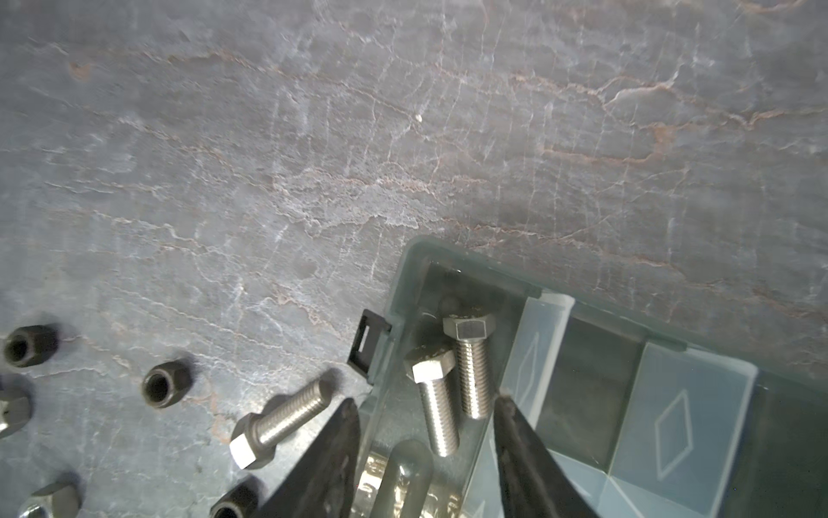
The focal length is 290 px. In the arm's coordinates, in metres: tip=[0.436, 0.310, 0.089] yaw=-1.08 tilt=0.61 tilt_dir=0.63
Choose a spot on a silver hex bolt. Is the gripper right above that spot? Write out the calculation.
Silver hex bolt: at (429, 362)
Spot straight below the gripper: (430, 380)
Error right in the image ~ 0.001 m
Error up in the image ~ 0.008 m
Image right, in the arm's axes = (cos(yaw), sin(yaw)) = (cos(-1.08), sin(-1.08)) = (0.471, -0.882)
Image up, in the arm's axes = (-sin(yaw), cos(yaw)) = (0.882, 0.471)
Move = error right * image right + error up * image up = 0.001 * (0.471, -0.882) + 0.008 * (0.882, 0.471) = (0.008, 0.003) m
Target = tip + move = (0.436, 0.310) + (0.008, 0.003) = (0.444, 0.313) m
Distance to move = sqrt(0.008**2 + 0.003**2) = 0.009 m
Lined up (within 0.02 m)? 0.009 < 0.02, so yes
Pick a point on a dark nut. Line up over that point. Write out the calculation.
Dark nut: at (168, 380)
Spot straight below the gripper: (430, 380)
Error right in the image ~ -0.149 m
Error up in the image ~ -0.009 m
Image right, in the arm's axes = (cos(yaw), sin(yaw)) = (cos(-1.08), sin(-1.08)) = (0.471, -0.882)
Image up, in the arm's axes = (-sin(yaw), cos(yaw)) = (0.882, 0.471)
Move = error right * image right + error up * image up = -0.149 * (0.471, -0.882) + (-0.009) * (0.882, 0.471) = (-0.078, 0.127) m
Target = tip + move = (0.436, 0.310) + (-0.078, 0.127) = (0.358, 0.437) m
Distance to move = sqrt((-0.078)**2 + 0.127**2) = 0.149 m
Lined up before the move (within 0.02 m)? 0.149 >= 0.02, so no
